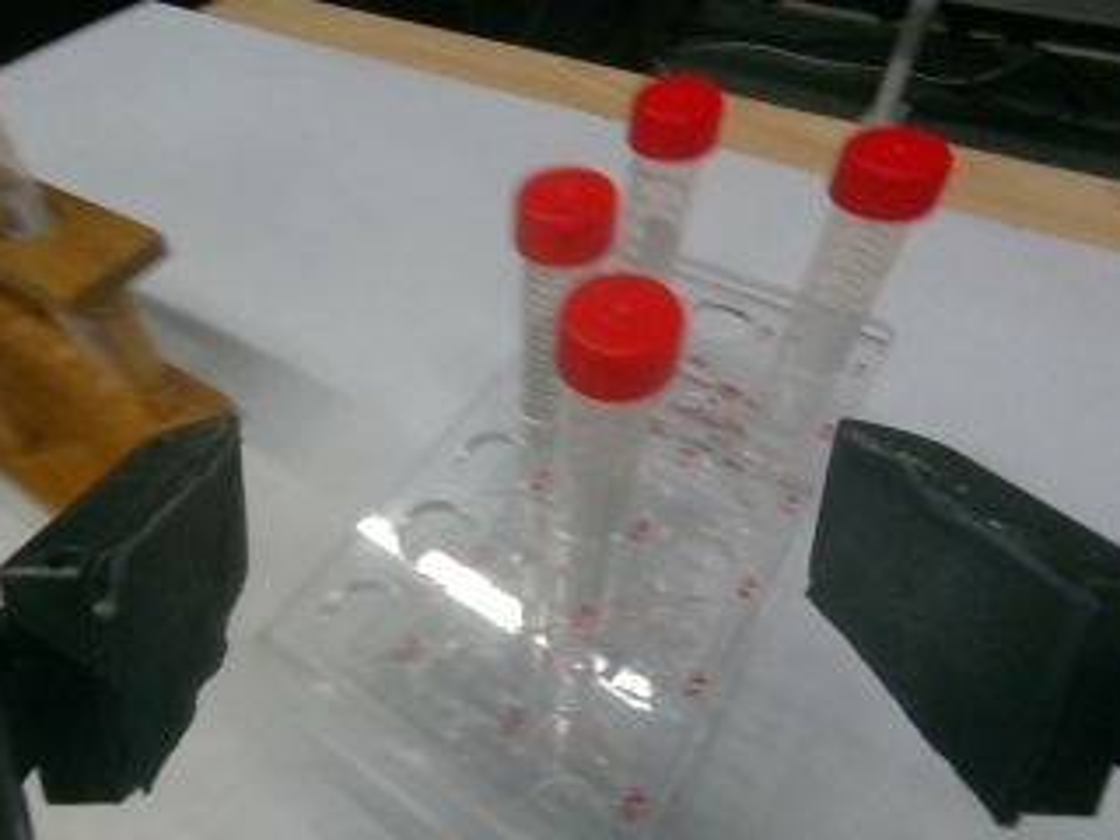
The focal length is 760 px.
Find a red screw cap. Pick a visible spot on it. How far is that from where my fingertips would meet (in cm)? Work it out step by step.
Where the fingertips would meet: pixel (514, 463), depth: about 11.2 cm
Red screw cap: pixel (565, 197), depth: about 14.6 cm
Forward = object depth - fingertip depth = 14.6 - 11.2 = 3.4 cm
Right of the fingertips: about 1.3 cm
Down from the fingertips: about -4.9 cm
Straight-line distance = sqrt(forward^2 + right^2 + down^2) = sqrt(3.4^2 + 1.3^2 + (-4.9)^2) = 6.1 cm
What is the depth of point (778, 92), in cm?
164.5
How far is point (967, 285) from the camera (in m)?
0.308
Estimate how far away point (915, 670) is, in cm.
8.0
